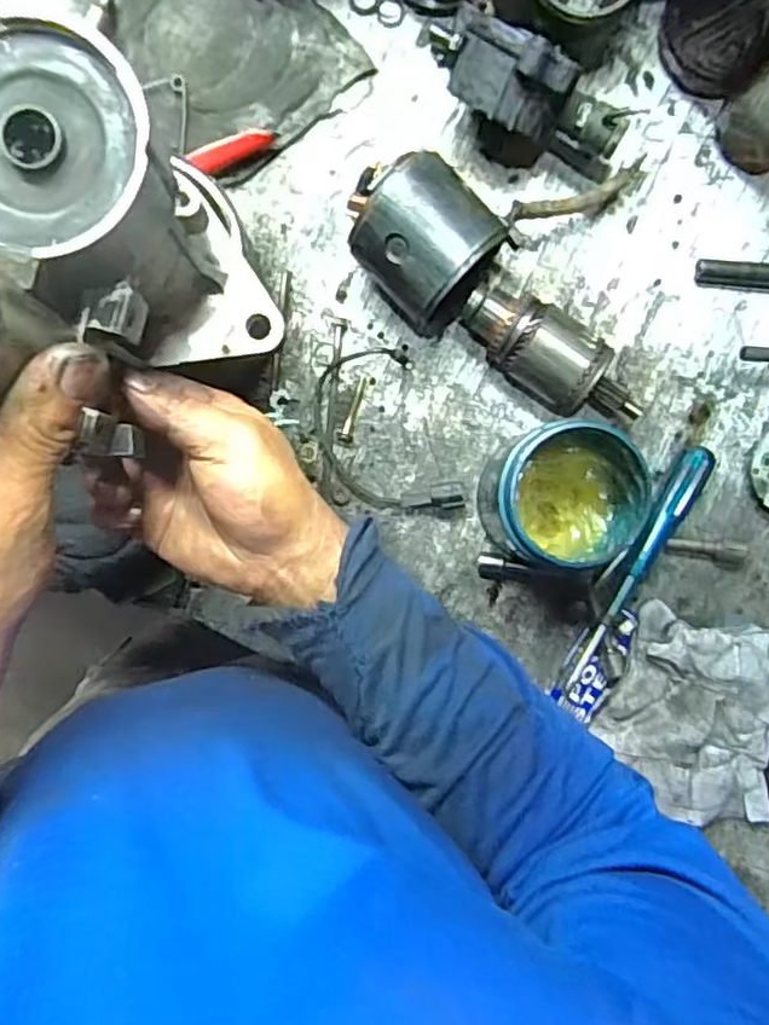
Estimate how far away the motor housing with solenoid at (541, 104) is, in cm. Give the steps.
Edge pixels: (433, 24), (602, 179)
Real size: about 14.7 cm
Size in pixels = sqrt((602 - 433)^2 + (179 - 24)^2) = 229 px
Focal length: about 710 px
Distance = focal length * real size / size in pixels = 710 * 14.7 / 229 = 45.6 cm
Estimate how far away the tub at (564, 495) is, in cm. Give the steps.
Edge pixels: (477, 497), (652, 497)
Real size: about 11.5 cm
Size in pixels = 652 - 477 = 175 px
Distance = focal length * real size / size in pixels = 710 * 11.5 / 175 = 46.7 cm
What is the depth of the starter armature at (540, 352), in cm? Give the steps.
Edge pixels: (470, 295), (639, 417)
Real size: about 14.3 cm
Size in pixels = sqrt((639 - 470)^2 + (417 - 295)^2) = 208 px
Distance = focal length * real size / size in pixels = 710 * 14.3 / 208 = 48.8 cm
